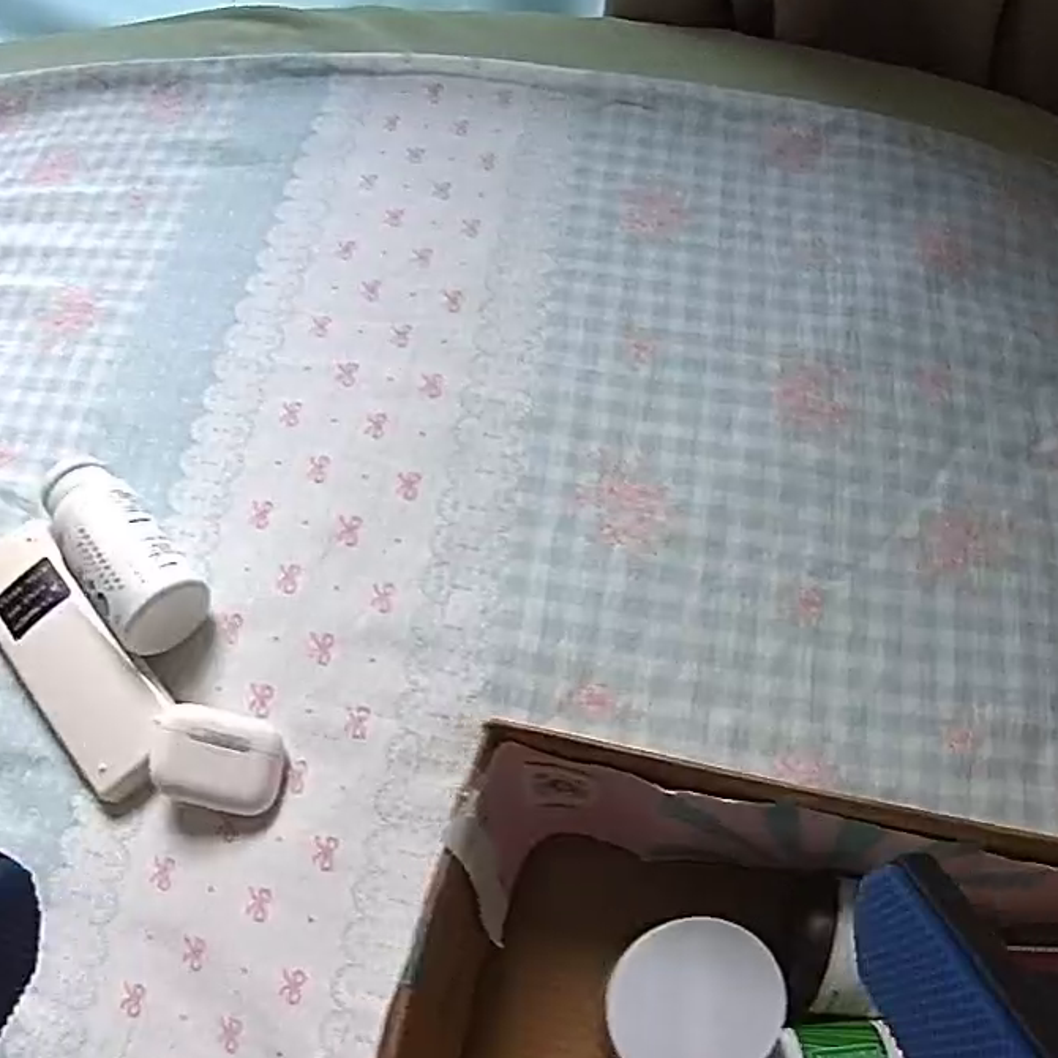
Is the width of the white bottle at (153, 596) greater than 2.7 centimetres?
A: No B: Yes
B
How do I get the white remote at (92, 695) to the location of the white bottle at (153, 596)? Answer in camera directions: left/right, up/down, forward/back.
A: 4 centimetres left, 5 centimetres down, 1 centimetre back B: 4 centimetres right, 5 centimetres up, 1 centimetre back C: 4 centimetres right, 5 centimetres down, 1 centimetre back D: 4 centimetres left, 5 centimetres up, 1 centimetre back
B
